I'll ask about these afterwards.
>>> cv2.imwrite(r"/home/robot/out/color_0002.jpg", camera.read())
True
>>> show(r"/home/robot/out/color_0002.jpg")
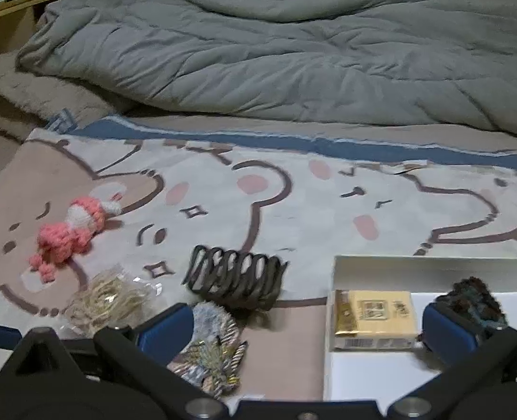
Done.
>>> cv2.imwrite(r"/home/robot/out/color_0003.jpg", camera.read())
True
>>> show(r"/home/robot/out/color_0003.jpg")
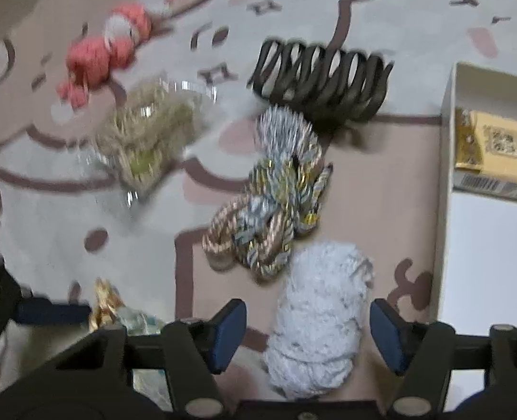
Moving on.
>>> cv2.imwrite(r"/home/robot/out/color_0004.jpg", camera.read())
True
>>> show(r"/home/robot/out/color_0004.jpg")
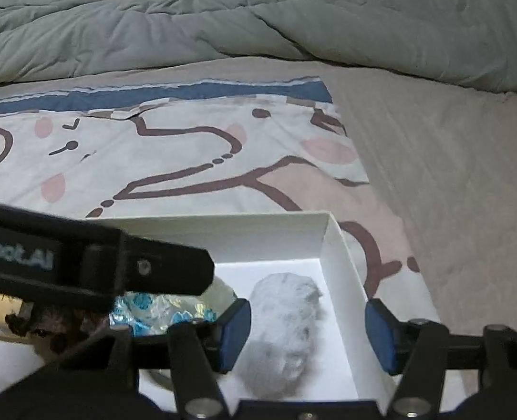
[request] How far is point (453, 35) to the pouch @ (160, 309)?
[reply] 78.9 cm
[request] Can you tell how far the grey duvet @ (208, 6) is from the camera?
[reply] 58.4 cm
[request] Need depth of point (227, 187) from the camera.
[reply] 34.2 cm
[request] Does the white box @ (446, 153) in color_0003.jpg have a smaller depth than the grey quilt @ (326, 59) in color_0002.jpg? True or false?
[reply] True
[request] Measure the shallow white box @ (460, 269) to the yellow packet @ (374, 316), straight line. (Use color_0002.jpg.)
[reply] 11.1 cm
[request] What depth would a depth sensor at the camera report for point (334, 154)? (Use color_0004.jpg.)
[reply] 38.1 cm
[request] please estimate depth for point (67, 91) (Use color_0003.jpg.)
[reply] 31.9 cm
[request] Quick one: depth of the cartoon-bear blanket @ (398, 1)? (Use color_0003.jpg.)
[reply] 29.8 cm
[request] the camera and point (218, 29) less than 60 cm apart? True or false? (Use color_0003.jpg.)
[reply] True
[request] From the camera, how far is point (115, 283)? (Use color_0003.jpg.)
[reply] 22.4 cm
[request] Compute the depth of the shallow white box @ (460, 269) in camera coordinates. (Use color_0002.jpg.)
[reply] 31.5 cm
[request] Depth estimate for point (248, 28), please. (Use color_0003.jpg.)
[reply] 31.0 cm
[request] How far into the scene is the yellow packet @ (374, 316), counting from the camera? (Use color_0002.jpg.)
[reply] 29.1 cm
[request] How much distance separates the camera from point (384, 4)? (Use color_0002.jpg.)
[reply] 87.9 cm
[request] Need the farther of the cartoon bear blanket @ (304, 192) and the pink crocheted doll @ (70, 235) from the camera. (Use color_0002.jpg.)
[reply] The cartoon bear blanket
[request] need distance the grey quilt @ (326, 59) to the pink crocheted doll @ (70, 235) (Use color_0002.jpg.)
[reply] 61.3 cm
